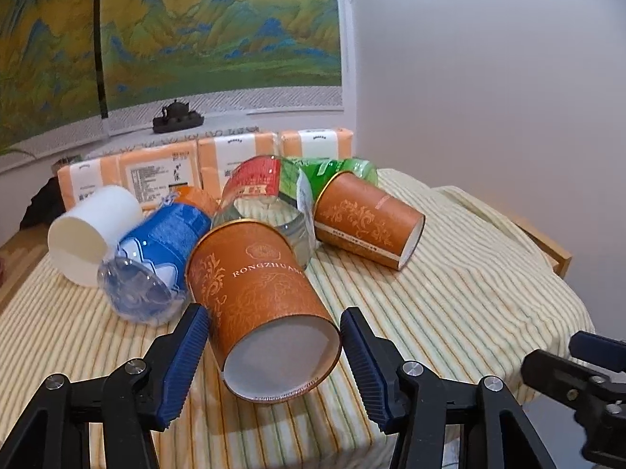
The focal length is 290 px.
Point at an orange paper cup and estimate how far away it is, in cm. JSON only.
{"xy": [273, 336], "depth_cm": 10.7}
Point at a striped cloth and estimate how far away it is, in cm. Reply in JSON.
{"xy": [479, 297], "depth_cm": 19.5}
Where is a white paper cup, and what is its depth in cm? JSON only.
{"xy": [82, 235], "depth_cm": 21.5}
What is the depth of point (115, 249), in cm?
17.3
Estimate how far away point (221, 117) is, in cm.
149.0
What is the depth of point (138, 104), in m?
1.506
